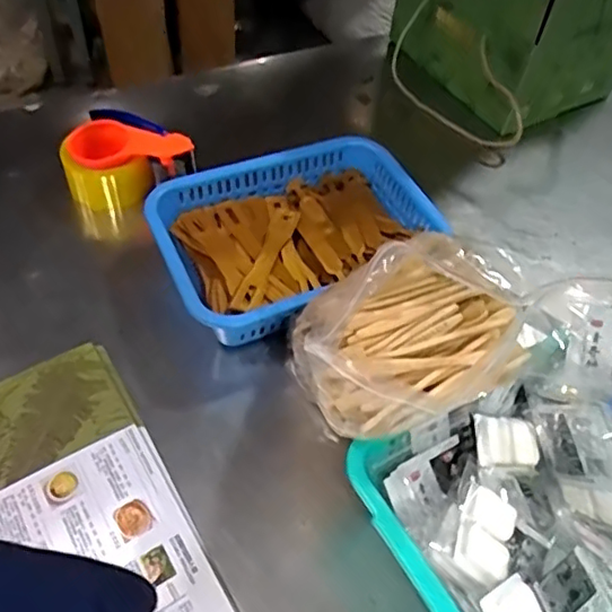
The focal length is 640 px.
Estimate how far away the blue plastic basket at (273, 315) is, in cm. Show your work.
Edge pixels: (176, 289), (397, 161)
True size ~ 31.2 cm
Apparent size = sqrt((397 - 176)**2 + (289 - 161)**2) = 255 px
Distance from the camera = focal length * true size / apparent size = 640 * 31.2 / 255 = 78.3 cm
